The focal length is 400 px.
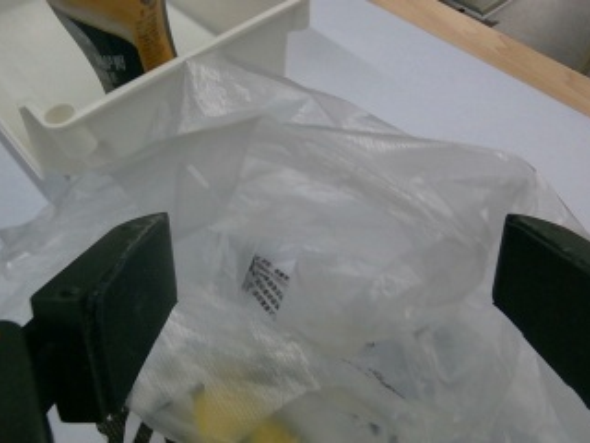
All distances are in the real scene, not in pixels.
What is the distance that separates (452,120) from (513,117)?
0.164ft

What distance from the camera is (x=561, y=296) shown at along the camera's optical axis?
73 mm

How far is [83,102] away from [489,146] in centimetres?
32.8

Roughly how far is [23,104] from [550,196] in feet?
1.080

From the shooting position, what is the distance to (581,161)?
28.5cm

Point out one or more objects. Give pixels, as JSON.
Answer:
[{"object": "bag", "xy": [338, 277]}]

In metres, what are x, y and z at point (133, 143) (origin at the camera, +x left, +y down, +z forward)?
(0.099, -0.049, 0.252)

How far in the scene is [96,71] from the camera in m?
0.246

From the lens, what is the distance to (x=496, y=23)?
152.0 cm

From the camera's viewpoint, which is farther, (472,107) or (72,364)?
(472,107)

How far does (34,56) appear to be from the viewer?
14.63 inches

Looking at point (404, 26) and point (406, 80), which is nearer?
point (406, 80)

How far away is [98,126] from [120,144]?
0.021 m

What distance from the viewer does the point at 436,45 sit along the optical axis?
1.205 feet

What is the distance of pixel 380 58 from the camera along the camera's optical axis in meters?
0.360

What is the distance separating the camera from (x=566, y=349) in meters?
0.072

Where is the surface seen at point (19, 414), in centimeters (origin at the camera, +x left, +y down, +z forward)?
(3.1, 2.2, 4.7)

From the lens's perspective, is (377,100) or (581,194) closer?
(581,194)
